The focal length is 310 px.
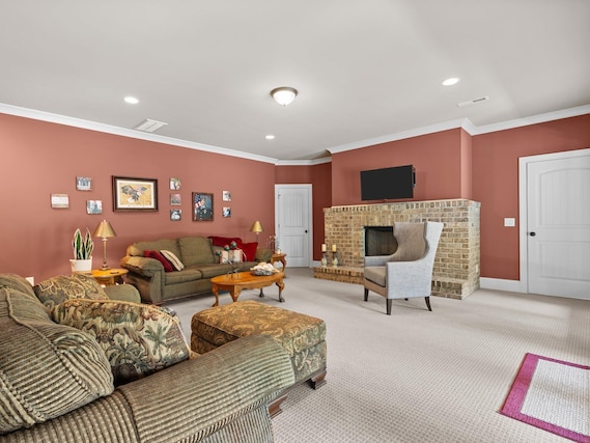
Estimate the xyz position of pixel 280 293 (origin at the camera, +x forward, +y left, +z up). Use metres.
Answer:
(4.30, 0.21, -1.00)

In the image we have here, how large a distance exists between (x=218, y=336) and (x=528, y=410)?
1963mm

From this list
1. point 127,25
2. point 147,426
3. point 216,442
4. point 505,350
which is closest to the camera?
point 147,426

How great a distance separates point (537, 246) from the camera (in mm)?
4731

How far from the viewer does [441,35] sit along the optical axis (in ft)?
8.32

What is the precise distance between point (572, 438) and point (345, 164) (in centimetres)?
504

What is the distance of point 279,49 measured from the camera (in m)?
2.63

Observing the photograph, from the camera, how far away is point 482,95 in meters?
3.83

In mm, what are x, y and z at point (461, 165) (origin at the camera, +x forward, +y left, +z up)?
(4825, -2558, 863)

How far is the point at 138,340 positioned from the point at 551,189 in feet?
18.4

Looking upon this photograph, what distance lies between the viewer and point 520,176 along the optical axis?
4.83 meters

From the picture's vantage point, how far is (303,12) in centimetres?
219

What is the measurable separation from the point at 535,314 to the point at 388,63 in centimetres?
332

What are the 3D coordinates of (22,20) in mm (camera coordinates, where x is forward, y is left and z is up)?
(2148, 1980, 1460)

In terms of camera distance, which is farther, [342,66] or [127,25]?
[342,66]

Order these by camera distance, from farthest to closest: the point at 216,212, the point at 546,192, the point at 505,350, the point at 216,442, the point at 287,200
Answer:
the point at 287,200, the point at 216,212, the point at 546,192, the point at 505,350, the point at 216,442

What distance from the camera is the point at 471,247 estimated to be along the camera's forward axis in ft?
15.6

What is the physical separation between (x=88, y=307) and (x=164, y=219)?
4.53 m

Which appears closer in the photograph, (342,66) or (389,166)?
(342,66)

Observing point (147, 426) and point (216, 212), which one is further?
point (216, 212)

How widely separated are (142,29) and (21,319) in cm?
230

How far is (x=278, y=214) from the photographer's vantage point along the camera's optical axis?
24.6ft

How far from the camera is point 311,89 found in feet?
11.4
